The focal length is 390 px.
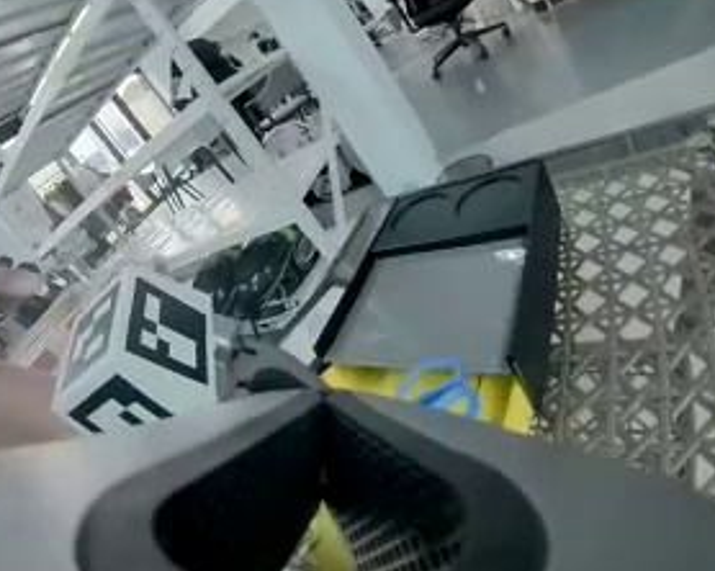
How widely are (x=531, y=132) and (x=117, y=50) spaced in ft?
5.514

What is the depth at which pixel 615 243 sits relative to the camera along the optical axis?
374mm

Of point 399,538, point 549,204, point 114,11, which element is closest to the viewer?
point 399,538

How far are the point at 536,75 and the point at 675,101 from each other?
27.13 inches

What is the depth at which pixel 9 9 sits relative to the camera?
0.916 m

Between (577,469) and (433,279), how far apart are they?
1.042 ft

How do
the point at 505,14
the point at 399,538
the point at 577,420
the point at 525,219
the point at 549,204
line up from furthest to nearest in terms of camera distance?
the point at 505,14 > the point at 549,204 > the point at 525,219 > the point at 577,420 > the point at 399,538

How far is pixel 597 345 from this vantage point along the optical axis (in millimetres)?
320

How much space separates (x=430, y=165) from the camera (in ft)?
4.960

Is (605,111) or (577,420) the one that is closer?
(577,420)

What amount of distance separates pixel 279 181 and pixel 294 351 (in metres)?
0.716

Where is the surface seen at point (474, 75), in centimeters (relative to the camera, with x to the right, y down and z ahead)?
(72.9, -123.8, 207.8)

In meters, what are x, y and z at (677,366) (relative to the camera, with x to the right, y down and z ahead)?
(0.249, 0.074, 0.264)

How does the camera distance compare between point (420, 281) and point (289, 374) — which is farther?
point (420, 281)

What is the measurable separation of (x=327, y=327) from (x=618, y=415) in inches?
10.84

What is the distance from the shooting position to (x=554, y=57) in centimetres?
161.8

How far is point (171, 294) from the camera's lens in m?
0.210

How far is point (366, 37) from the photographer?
1291 millimetres

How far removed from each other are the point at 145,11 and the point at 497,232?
3.389 ft

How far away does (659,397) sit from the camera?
0.856 feet

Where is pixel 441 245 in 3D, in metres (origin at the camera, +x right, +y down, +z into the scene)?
(0.089, -0.041, 0.410)

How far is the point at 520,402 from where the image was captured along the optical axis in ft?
0.914

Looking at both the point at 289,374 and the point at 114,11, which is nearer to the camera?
the point at 289,374
